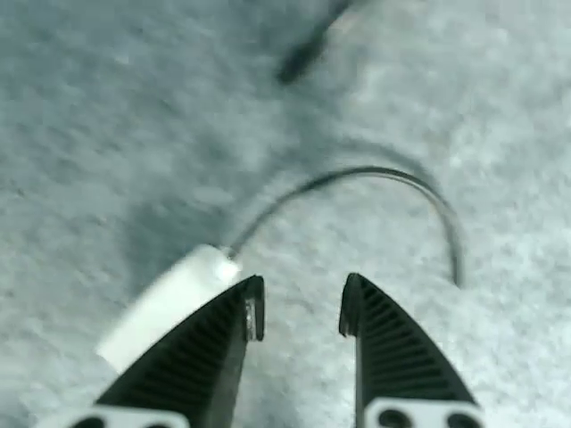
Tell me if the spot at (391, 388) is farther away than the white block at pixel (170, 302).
no
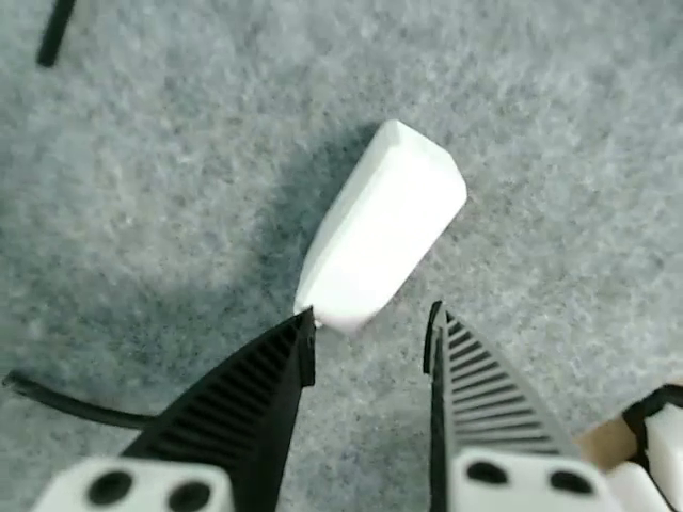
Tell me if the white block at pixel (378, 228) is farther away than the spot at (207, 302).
no
